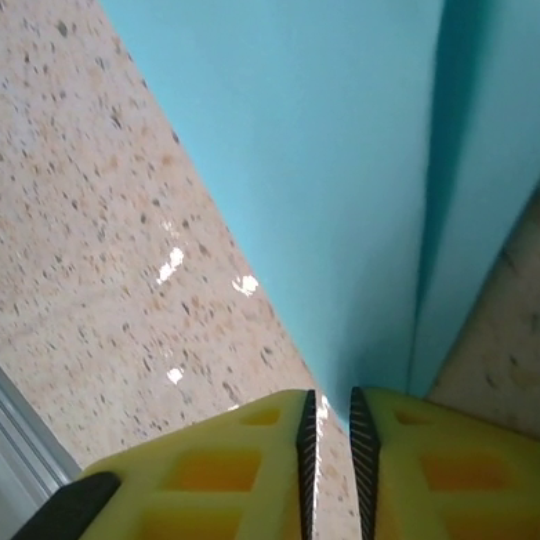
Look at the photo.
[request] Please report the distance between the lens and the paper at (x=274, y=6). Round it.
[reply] 0.07 m or so.
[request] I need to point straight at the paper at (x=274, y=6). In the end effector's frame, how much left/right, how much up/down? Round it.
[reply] Move the gripper 0.01 m left and 0.07 m up.
